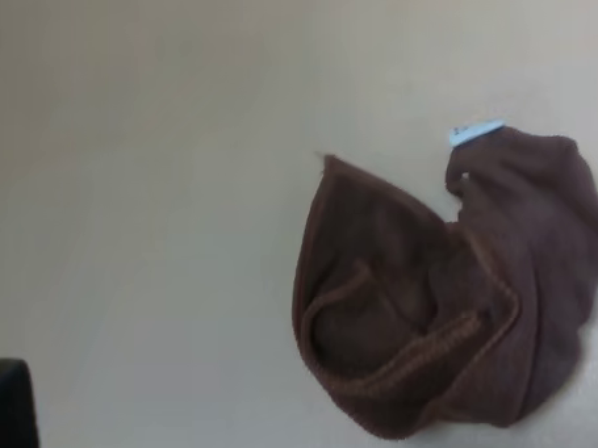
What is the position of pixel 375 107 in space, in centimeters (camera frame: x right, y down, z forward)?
(3.7, -5.7, 38.5)

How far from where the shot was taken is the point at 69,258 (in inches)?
14.88

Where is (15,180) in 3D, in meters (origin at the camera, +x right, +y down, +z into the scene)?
(-0.135, -0.021, 0.382)

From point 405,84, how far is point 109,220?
0.156 meters

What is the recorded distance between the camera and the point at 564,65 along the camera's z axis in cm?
38.7

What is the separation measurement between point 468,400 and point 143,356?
15.0 cm

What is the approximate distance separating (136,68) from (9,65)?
61 millimetres

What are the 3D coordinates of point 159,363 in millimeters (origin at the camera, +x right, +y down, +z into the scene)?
(-64, 64, 372)

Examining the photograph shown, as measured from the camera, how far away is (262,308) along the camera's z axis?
14.71 inches

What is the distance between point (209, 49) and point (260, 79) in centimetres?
2.9

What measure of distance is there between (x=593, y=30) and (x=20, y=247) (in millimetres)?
293

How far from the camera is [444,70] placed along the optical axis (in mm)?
387

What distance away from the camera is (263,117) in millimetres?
384

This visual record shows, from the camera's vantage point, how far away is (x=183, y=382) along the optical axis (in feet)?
1.216

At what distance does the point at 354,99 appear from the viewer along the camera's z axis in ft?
1.265

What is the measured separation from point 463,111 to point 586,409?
14.9 centimetres

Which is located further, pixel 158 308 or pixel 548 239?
pixel 158 308

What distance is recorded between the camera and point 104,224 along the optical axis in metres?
0.379

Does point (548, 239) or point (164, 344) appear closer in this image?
point (548, 239)

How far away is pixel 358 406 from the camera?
350mm
